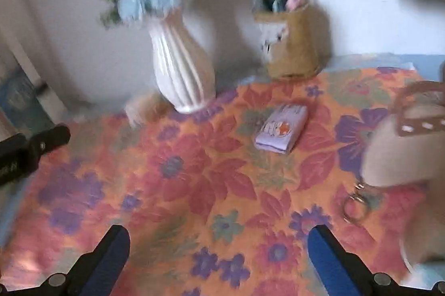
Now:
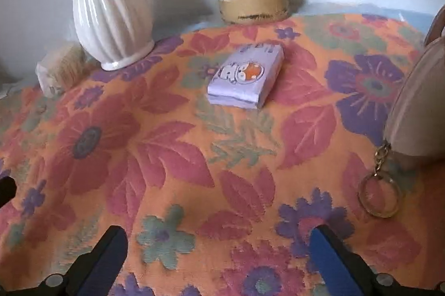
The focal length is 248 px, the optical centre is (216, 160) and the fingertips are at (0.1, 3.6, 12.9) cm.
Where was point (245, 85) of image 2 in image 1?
[278, 138]
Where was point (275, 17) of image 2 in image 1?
[306, 75]
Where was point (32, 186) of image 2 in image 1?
[129, 194]
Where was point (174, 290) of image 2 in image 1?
[229, 255]
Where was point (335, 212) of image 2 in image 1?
[324, 218]
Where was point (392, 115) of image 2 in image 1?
[363, 162]
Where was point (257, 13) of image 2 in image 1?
[293, 73]
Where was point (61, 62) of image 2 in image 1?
[146, 105]
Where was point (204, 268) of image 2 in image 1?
[247, 244]
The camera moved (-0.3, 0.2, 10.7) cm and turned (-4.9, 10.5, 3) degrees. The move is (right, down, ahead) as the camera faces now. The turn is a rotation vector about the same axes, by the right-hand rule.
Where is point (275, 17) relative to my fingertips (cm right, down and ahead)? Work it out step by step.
In image 1: (306, 75)
Lens distortion: too large to triangulate
Estimated depth ≈ 26.1 cm
Right of the camera ≈ 7.2 cm
Down from the camera ≈ -17.6 cm
Offset = (right, down, depth) - fingertips = (7.2, -17.6, 26.1) - (0.1, 3.6, 12.9) = (7.1, -21.2, 13.2) cm
Would closing now pinch that exact spot? no
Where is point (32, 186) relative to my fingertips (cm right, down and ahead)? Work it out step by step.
In image 1: (129, 194)
Lens distortion: too large to triangulate
Estimated depth ≈ 17.4 cm
Right of the camera ≈ -16.2 cm
Down from the camera ≈ 2.3 cm
Offset = (right, down, depth) - fingertips = (-16.2, 2.3, 17.4) - (0.1, 3.6, 12.9) = (-16.3, -1.3, 4.5) cm
Would closing now pinch that exact spot? no
